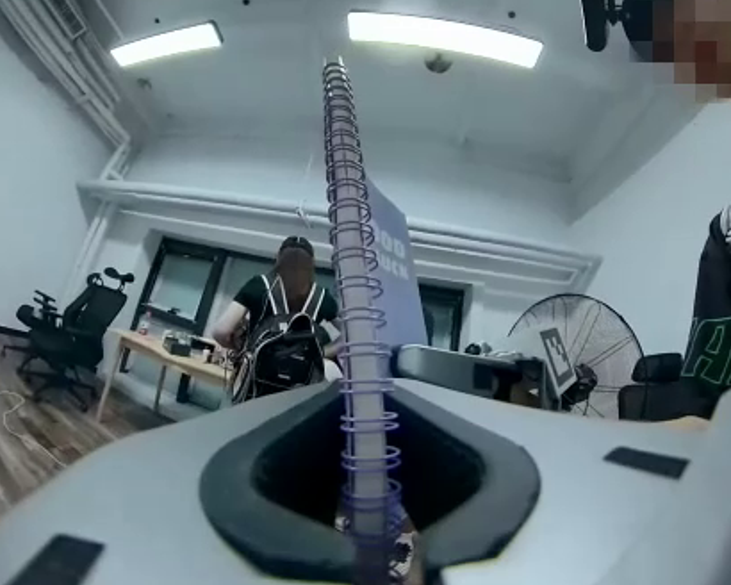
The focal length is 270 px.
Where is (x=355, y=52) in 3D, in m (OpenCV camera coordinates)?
(-0.067, -1.978, 1.696)

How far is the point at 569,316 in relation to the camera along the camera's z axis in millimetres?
1042

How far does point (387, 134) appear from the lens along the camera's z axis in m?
2.527

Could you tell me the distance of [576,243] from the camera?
227.4 centimetres

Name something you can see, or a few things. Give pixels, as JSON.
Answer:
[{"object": "wire coil", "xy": [355, 316]}]

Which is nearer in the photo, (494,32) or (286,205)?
(494,32)

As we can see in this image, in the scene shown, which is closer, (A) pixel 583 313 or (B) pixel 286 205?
(A) pixel 583 313

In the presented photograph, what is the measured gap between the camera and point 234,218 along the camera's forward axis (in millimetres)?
2461

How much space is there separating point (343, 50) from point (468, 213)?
6.110ft

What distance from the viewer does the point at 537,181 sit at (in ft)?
8.113

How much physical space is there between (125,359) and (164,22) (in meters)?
3.527

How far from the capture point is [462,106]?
206.6cm

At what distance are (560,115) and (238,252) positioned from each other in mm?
3588

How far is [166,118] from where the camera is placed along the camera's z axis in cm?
250.5

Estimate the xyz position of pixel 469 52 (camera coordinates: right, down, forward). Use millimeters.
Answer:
(662, -1421, 1182)

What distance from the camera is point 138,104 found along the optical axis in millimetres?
2128

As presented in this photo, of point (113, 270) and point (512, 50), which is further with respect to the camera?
point (113, 270)

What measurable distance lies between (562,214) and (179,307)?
4.245 meters
